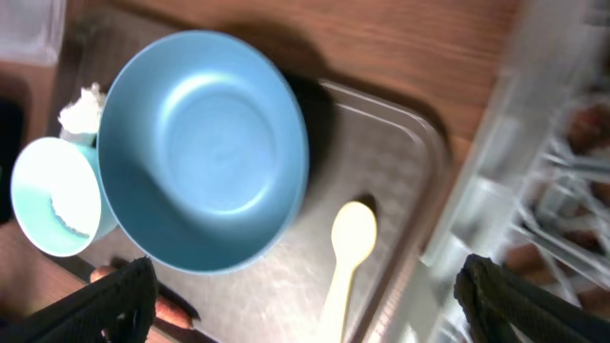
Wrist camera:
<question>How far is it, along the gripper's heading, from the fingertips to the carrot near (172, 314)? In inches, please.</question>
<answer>Around 6.2 in.</answer>
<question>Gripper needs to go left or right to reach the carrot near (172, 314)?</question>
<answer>Left.</answer>
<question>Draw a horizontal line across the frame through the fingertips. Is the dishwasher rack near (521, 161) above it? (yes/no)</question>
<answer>Yes.</answer>
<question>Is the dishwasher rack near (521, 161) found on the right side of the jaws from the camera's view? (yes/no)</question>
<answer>Yes.</answer>
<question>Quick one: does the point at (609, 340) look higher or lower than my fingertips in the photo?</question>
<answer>Lower.</answer>
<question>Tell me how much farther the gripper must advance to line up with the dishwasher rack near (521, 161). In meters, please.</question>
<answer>Around 0.084 m.</answer>
